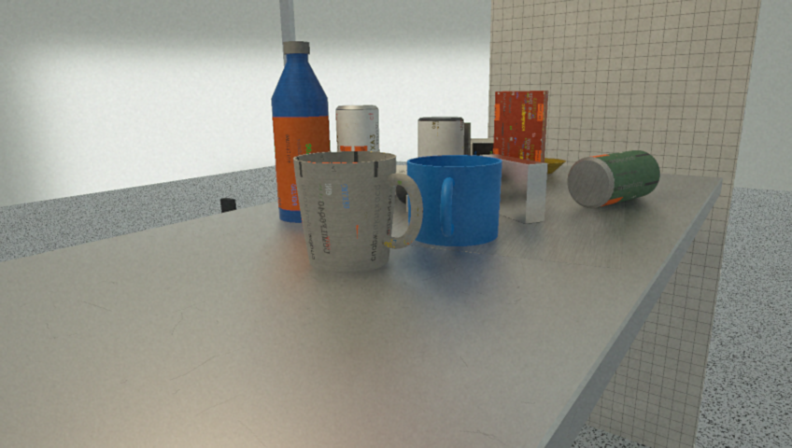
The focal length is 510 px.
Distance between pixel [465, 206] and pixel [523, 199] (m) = 0.119 metres
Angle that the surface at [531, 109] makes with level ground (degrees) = 90 deg
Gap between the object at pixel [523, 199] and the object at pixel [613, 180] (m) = 0.085 metres
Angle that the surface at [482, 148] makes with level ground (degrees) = 90 deg
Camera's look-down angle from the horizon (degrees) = 14 deg
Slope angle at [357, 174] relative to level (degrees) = 88 deg
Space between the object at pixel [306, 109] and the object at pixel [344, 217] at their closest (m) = 0.110 metres
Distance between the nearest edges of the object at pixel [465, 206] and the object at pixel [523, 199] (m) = 0.045 metres
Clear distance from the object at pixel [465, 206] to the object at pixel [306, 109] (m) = 0.113 metres
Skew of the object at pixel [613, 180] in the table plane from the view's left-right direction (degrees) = 37 deg
